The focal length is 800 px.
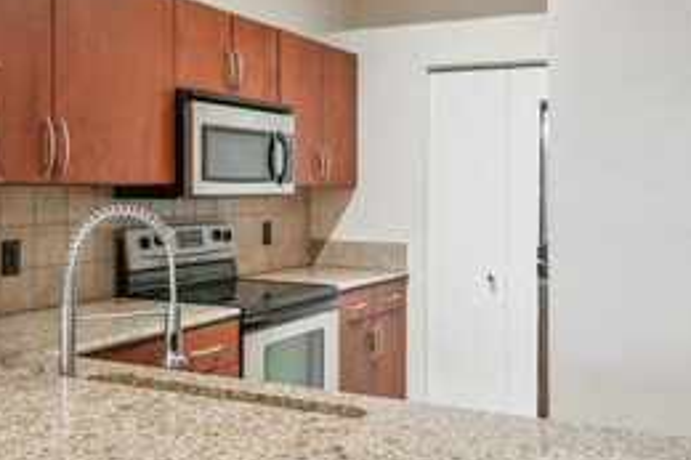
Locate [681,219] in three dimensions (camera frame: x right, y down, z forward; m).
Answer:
(0.95, -0.03, 2.21)

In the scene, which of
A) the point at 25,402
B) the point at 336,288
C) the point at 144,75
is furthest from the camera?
the point at 336,288

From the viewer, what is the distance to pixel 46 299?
9.41 ft

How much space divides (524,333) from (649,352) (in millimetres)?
1580

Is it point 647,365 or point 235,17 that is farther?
point 235,17

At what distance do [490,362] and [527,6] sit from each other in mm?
1942

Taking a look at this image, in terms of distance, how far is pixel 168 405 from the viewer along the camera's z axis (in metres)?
1.14

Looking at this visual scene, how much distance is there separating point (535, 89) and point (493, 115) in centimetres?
24

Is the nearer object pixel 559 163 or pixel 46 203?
pixel 559 163

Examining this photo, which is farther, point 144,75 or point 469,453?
point 144,75

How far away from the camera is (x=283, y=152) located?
3.55 m

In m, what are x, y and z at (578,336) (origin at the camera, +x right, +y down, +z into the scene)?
(0.69, 0.31, 2.36)

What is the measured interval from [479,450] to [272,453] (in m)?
0.24

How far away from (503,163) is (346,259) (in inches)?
39.5

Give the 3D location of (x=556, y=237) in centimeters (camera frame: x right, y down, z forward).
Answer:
(64, 2, 238)

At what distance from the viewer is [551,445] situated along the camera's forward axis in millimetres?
967

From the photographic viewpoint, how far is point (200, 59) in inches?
123

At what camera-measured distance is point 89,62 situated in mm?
2622

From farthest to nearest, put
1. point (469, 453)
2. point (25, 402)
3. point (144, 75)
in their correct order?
point (144, 75) → point (25, 402) → point (469, 453)

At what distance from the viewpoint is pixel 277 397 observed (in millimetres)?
1407

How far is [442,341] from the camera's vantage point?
406 centimetres

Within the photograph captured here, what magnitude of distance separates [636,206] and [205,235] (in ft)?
6.25

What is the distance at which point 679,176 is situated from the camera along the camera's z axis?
221 centimetres
